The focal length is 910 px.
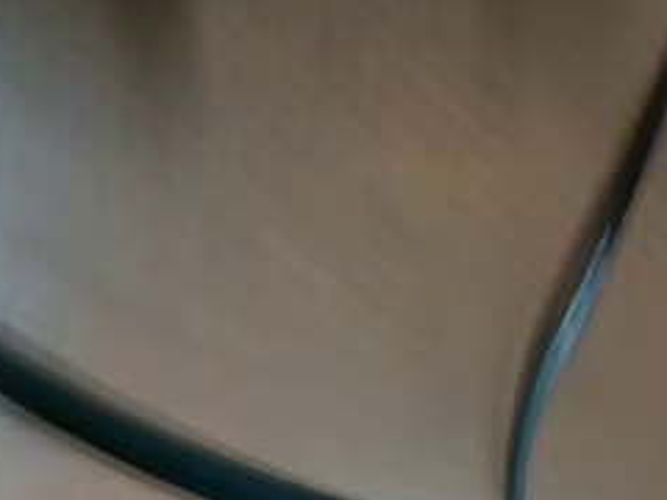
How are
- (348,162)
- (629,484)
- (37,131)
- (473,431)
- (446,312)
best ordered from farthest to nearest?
1. (629,484)
2. (473,431)
3. (446,312)
4. (348,162)
5. (37,131)

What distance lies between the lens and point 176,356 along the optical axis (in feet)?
0.55

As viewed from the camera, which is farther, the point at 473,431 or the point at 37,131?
the point at 473,431

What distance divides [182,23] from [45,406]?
72mm

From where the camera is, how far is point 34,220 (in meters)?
0.14

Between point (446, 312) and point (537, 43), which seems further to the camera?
point (446, 312)

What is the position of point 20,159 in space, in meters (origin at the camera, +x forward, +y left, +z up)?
(0.138, 0.047, 0.013)

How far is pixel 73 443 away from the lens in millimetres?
168

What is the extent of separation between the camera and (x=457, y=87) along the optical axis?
163mm

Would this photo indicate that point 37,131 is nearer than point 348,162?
Yes

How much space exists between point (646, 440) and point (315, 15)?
0.527ft

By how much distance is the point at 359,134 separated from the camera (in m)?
0.16

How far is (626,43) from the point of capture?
174 millimetres

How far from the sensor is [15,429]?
0.16 metres

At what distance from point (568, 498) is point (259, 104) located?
154 mm

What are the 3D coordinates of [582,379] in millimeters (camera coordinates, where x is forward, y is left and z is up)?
(220, -61, -32)

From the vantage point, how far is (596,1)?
16.6 cm

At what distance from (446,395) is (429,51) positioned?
8.2cm

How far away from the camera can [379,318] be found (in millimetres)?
183

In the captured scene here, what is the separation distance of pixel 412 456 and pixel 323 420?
0.03 metres

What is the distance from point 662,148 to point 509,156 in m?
0.04

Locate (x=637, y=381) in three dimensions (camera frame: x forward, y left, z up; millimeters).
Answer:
(230, -78, -34)

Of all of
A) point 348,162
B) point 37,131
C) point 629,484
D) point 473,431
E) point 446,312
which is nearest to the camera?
point 37,131
